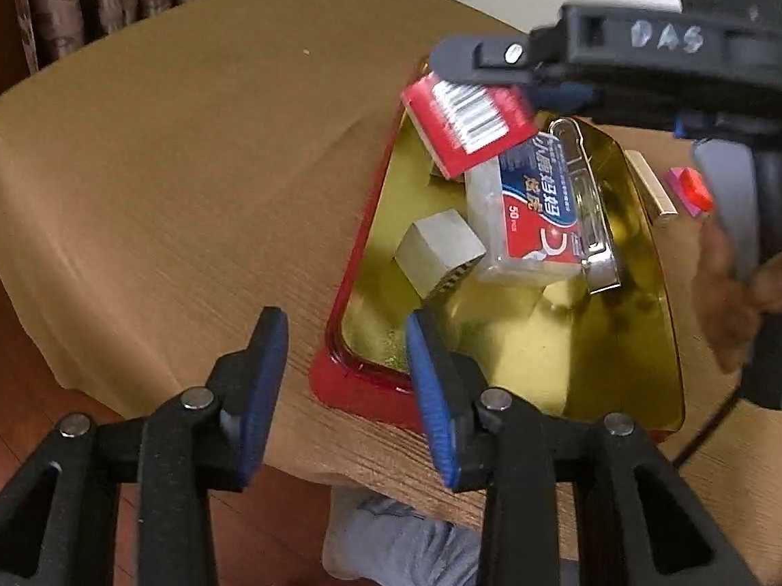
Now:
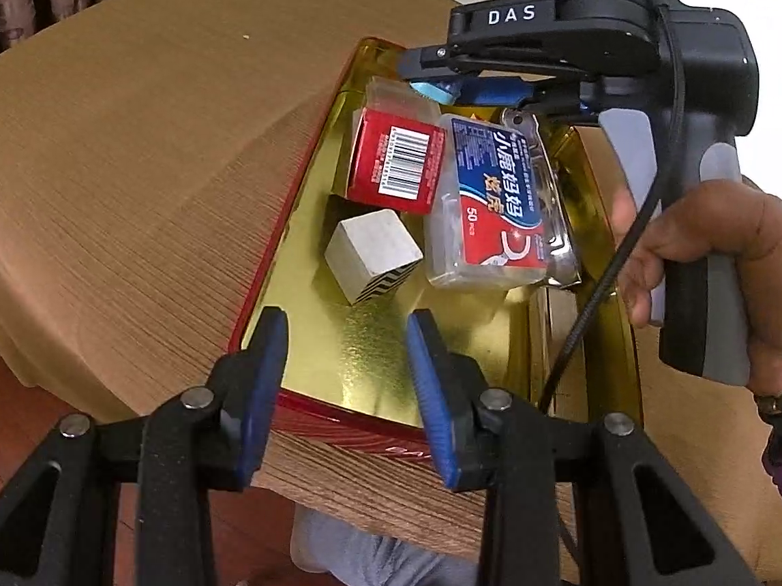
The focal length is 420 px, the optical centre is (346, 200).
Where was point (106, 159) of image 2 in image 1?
[180, 162]
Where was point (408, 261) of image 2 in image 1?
[474, 256]
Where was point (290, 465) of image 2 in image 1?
[367, 449]
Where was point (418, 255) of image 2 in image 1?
[482, 251]
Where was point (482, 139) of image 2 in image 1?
moved
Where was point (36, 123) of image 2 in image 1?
[105, 126]
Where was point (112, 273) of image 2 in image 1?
[193, 269]
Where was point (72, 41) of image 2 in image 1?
[130, 49]
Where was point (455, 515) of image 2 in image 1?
hidden
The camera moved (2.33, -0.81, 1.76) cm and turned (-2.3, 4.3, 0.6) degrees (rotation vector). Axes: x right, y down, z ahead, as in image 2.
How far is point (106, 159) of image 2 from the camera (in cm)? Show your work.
Same point in image 1: (180, 162)
Lens distortion: too large to triangulate
Depth ≈ 23.5 cm
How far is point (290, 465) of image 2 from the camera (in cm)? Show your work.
Same point in image 1: (367, 449)
Lens distortion: too large to triangulate
Depth ≈ 15.5 cm
